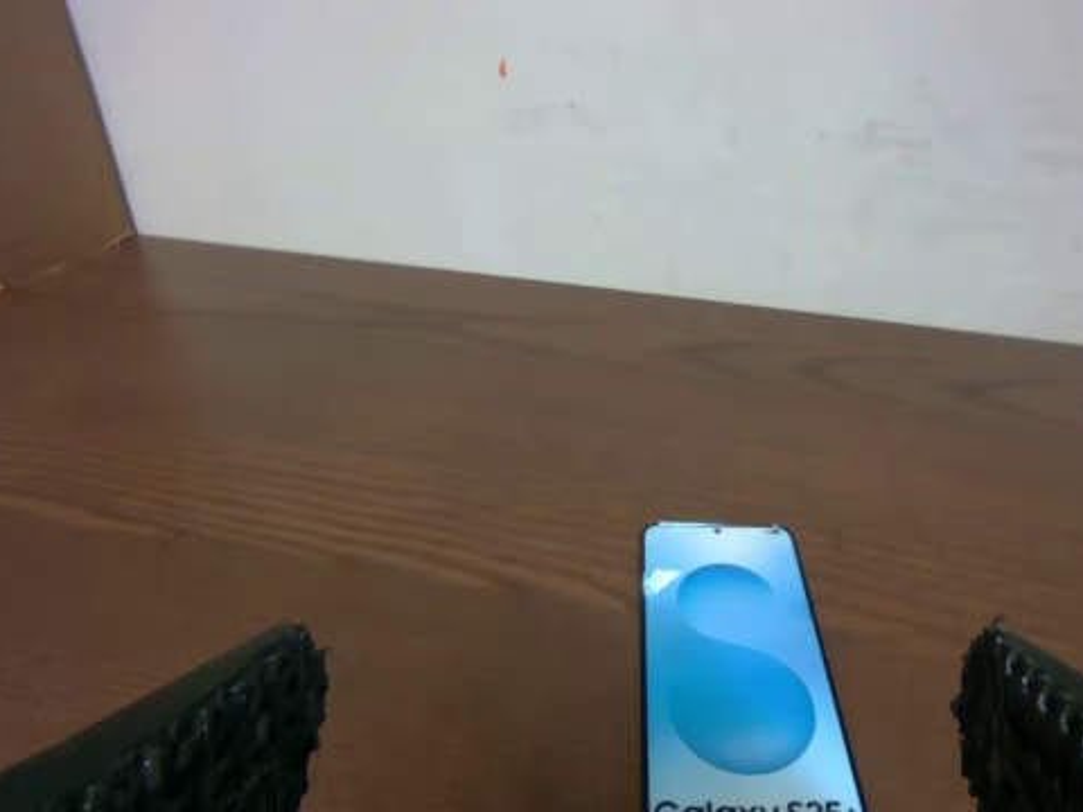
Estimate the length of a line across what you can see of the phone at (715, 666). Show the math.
True span ≈ 7.4 cm
Endpoints: (644, 668), (827, 665)
Span in the image = √((827 - 644)² + (668 - 665)²) = 183 px
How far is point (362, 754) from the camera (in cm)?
26.0
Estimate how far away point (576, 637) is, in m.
0.312
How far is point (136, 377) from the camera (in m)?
0.460
